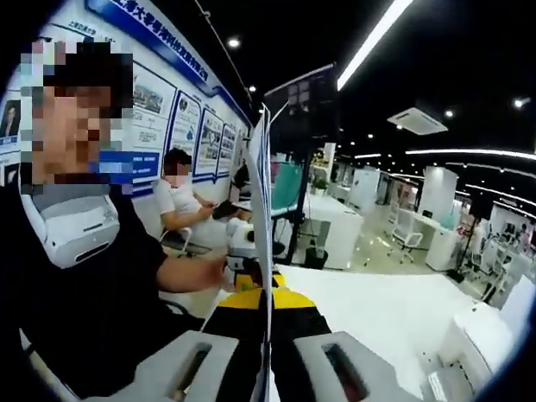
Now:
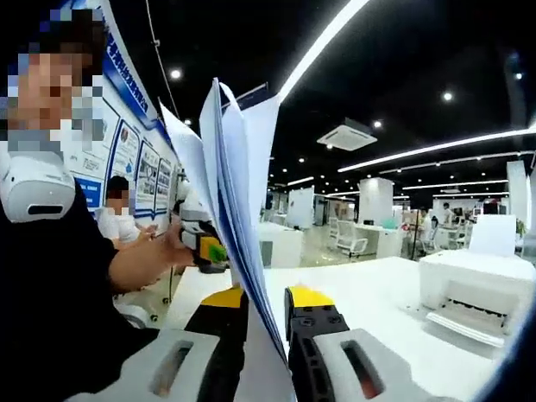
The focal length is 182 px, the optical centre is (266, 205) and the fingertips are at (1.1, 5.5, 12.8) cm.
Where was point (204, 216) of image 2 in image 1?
[249, 252]
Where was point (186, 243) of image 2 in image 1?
[226, 276]
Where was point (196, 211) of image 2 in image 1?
[240, 248]
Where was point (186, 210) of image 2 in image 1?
[232, 247]
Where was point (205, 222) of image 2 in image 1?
[251, 258]
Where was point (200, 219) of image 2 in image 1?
[244, 255]
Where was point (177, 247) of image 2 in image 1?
[219, 276]
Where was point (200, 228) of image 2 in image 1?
[242, 265]
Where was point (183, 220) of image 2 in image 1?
[228, 254]
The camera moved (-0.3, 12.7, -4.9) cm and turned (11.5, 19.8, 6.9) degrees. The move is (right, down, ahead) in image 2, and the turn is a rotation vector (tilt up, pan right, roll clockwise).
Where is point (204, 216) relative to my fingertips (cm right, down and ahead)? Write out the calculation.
Match in image 1: (249, 252)
Lens distortion: small
Corrected for the turn = (249, 252) rotated by (-11.5, -19.8, -6.9) degrees = (186, 307)
Parallax in y = 307 - 216 = 91 px
Pixels from centre = 307 - 205 = 102 px
Depth = (focal length * move down - pixels from centre * move ahead) / parallax = (182 * 12.7 - 102 * (-4.9)) / 91 = (2311.4 - (-499.8)) / 91 = 2811.2 / 91 = 30.9 cm
Right of the camera: about -11.1 cm
Down from the camera: about 1.9 cm
From the fingertips = (right, down, depth) - fingertips = (-11.1, 1.9, 30.9) - (1.1, 5.5, 12.8) = (-12.2, -3.6, 18.1) cm
If I closed now, would that point be between the fingertips? no
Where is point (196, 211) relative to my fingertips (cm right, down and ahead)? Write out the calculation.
Match in image 1: (240, 248)
Lens distortion: small
Corrected for the turn = (240, 248) rotated by (-11.5, -19.8, -6.9) degrees = (174, 305)
Parallax in y = 305 - 211 = 94 px
Pixels from centre = 305 - 205 = 100 px
Depth = (focal length * move down - pixels from centre * move ahead) / parallax = (182 * 12.7 - 100 * (-4.9)) / 94 = (2311.4 - (-490)) / 94 = 2801.4 / 94 = 29.8 cm
Right of the camera: about -12.1 cm
Down from the camera: about 1.0 cm
From the fingertips = (right, down, depth) - fingertips = (-12.1, 1.0, 29.8) - (1.1, 5.5, 12.8) = (-13.2, -4.5, 17.0) cm
If I closed now, would that point be between the fingertips? no
